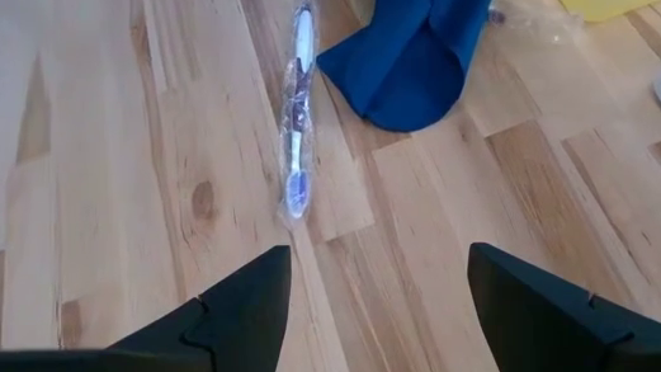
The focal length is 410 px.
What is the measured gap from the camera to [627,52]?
278 millimetres

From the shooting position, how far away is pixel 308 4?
350 mm

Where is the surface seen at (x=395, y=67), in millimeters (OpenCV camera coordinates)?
(47, -84, 292)

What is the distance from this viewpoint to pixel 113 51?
1.220 ft

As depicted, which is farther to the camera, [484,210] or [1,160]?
[1,160]

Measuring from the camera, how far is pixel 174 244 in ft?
0.945

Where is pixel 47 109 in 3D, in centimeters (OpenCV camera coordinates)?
(-24.2, -6.5, 35.9)

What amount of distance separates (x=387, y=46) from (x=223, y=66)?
138 millimetres

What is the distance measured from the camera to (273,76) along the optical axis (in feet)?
1.077

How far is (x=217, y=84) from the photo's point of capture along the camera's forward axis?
1.101 ft

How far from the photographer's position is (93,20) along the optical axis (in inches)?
15.45

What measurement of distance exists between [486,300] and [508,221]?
17.5cm

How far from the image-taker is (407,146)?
0.929 feet

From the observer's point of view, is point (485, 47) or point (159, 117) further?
point (159, 117)

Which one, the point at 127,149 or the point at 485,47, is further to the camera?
the point at 127,149

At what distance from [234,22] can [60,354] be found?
0.364m

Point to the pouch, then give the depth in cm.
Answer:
[423, 38], 29.5 cm

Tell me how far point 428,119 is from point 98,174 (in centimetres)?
25.3
